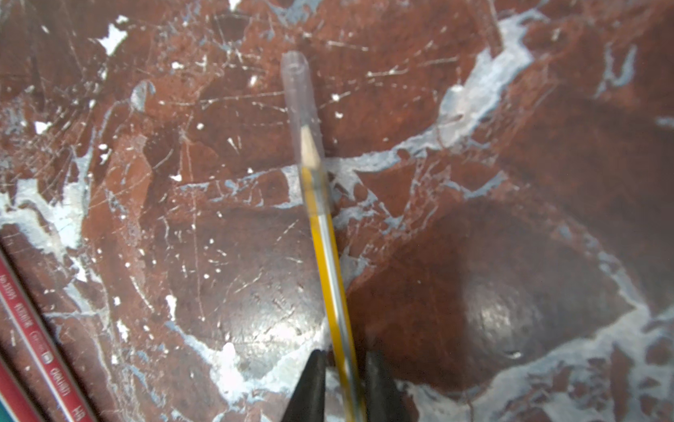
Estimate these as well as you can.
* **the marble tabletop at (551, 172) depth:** 7.8cm.
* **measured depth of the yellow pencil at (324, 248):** 9.0cm.
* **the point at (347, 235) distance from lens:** 9.4cm.
